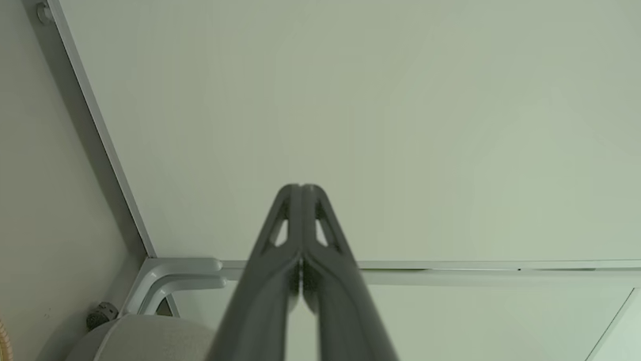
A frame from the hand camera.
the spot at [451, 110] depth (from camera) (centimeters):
66.7
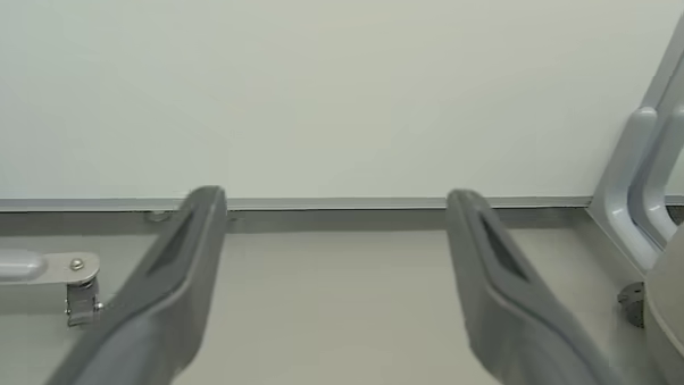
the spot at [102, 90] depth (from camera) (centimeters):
61.3
